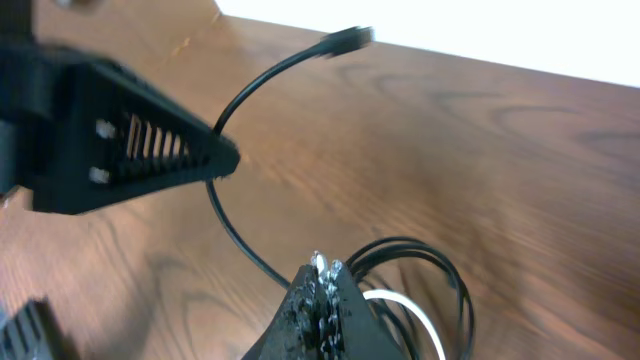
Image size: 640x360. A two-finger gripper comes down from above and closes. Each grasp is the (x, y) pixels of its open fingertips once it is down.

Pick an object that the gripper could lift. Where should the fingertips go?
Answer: [[221, 248], [252, 235]]

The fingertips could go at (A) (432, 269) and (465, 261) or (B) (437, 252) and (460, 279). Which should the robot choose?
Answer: A

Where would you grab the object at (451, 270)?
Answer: [[440, 271], [457, 260]]

